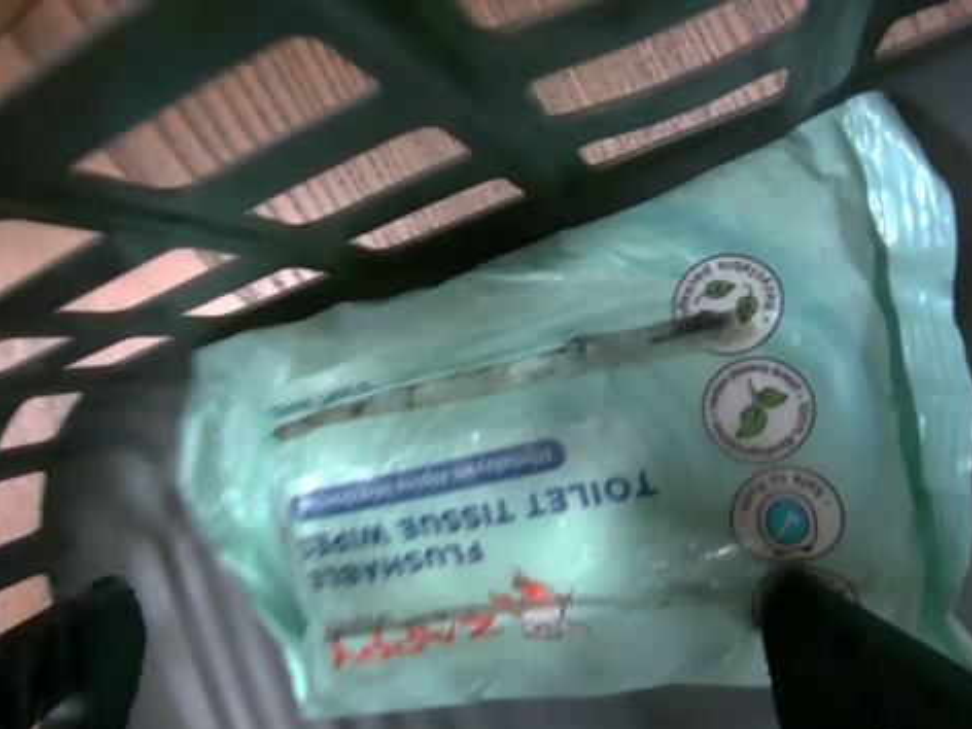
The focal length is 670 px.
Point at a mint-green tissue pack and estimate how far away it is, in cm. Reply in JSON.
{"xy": [517, 460], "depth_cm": 10.4}
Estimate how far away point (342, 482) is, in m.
0.114
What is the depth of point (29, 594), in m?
0.155
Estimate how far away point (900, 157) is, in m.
0.089
